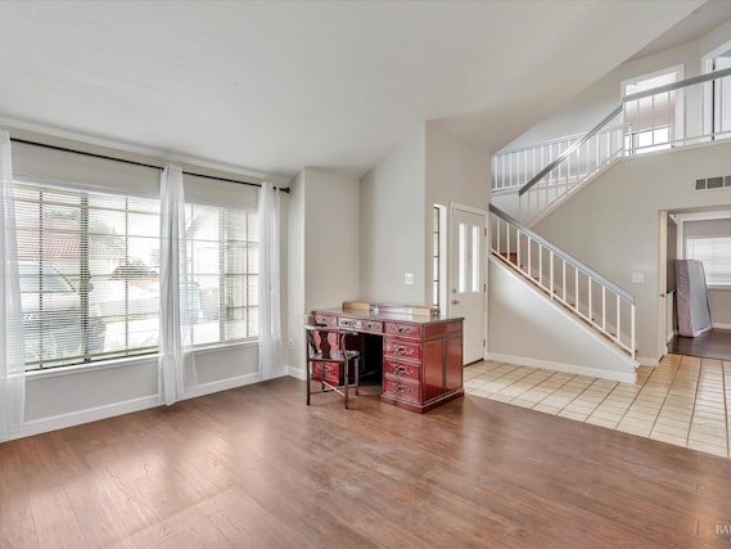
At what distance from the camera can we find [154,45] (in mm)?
2602

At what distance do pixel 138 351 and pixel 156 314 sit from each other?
41 cm

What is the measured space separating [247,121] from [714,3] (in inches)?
302

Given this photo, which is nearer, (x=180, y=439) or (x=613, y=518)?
(x=613, y=518)

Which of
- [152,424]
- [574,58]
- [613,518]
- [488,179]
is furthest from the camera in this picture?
[488,179]

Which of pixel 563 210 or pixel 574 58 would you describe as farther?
pixel 563 210

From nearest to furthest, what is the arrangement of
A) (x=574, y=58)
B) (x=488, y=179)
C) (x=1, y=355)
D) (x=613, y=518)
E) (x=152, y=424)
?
(x=613, y=518)
(x=1, y=355)
(x=152, y=424)
(x=574, y=58)
(x=488, y=179)

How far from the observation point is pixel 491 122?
192 inches

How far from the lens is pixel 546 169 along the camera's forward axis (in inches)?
262

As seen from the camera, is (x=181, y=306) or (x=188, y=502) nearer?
(x=188, y=502)

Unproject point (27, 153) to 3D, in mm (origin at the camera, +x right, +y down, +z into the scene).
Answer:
(-2897, -1034, 3057)

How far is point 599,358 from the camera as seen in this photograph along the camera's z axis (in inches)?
192

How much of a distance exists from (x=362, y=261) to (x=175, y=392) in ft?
9.13

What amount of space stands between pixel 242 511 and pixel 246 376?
257 cm

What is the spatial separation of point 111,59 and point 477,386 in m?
4.69

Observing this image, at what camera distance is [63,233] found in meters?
3.25

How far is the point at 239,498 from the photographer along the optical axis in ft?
7.36

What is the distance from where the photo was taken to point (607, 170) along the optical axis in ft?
19.3

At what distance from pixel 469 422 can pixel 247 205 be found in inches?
137

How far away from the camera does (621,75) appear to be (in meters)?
7.69

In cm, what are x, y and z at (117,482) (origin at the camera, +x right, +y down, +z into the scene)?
(-165, 138, 240)

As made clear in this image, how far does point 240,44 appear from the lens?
2786 millimetres

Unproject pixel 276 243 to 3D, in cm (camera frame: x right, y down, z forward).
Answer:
(-115, -40, 473)
